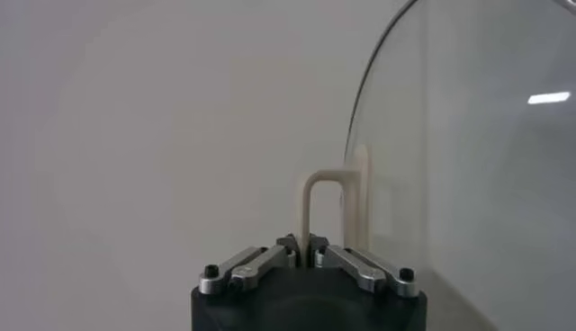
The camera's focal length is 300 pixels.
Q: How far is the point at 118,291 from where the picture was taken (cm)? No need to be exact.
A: 57 cm.
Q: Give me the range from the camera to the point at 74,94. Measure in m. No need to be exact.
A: Roughly 0.56 m from the viewpoint.
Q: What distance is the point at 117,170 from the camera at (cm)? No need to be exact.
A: The depth is 56 cm.
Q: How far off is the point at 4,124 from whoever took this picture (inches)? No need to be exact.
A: It's 23 in away.
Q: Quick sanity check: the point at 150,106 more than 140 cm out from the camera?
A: No
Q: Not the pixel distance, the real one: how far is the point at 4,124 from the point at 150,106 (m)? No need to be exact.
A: Best guess: 0.30 m.
